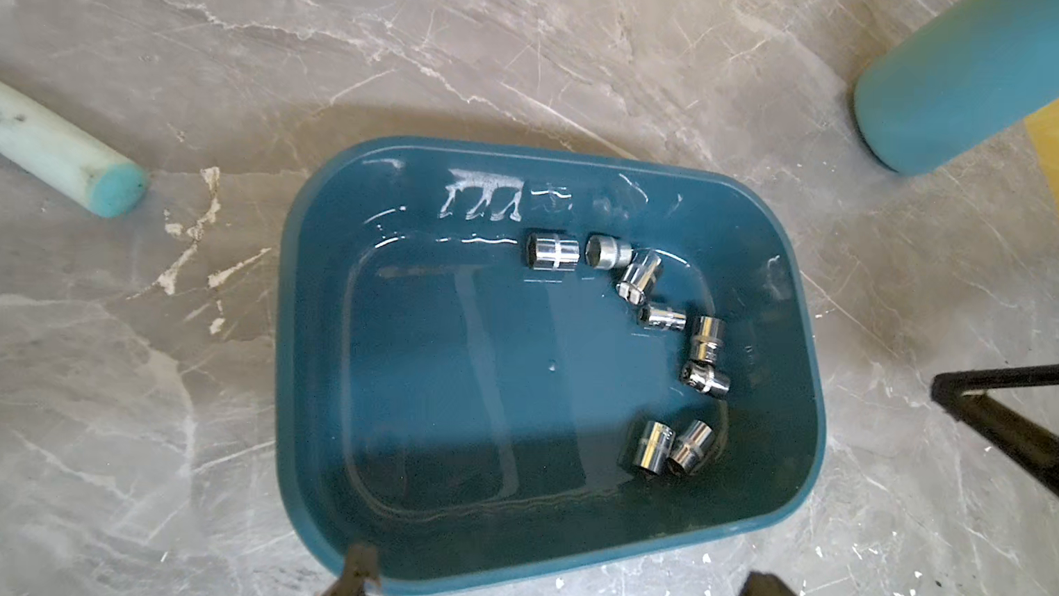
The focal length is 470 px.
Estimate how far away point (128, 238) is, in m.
0.204
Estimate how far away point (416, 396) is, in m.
0.228
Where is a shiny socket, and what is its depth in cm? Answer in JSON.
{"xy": [694, 445], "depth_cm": 25.9}
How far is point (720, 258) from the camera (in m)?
0.283
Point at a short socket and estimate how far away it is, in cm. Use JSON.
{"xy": [698, 375], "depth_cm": 27.4}
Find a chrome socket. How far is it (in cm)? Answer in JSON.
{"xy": [550, 248], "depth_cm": 25.0}
